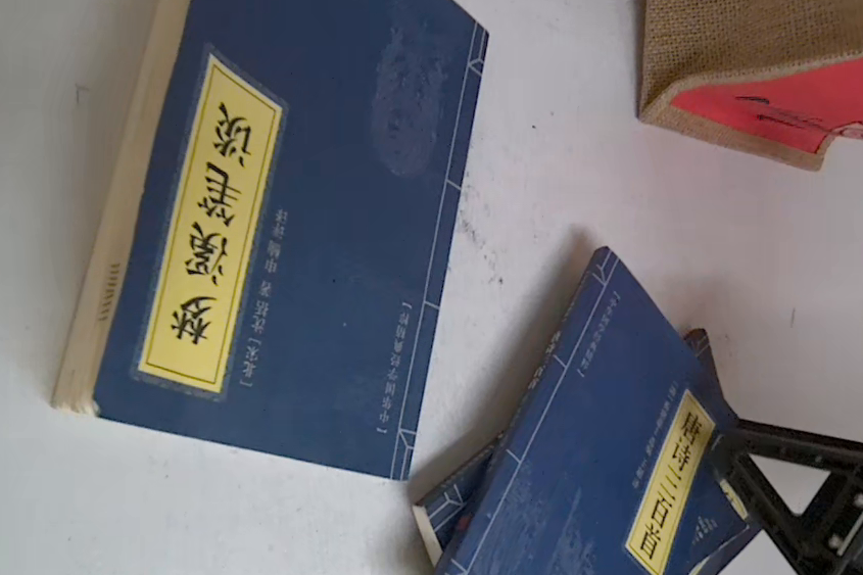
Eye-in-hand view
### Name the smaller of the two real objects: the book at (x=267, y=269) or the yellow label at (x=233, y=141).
the yellow label

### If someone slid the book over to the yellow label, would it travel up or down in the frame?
up

